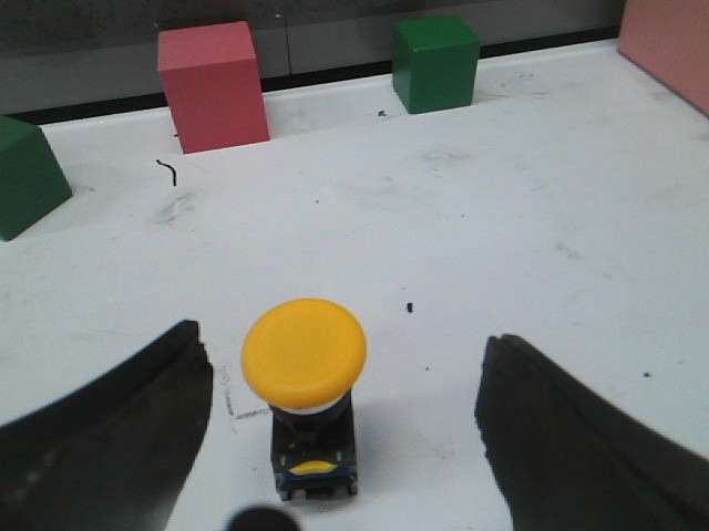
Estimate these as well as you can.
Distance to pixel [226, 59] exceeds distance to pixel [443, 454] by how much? About 12.1 cm
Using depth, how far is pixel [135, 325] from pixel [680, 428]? About 24.2 cm
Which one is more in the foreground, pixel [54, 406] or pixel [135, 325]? Pixel [54, 406]
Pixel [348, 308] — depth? About 26.7 cm
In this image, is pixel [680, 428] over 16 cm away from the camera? Yes
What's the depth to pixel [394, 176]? About 34.5 cm
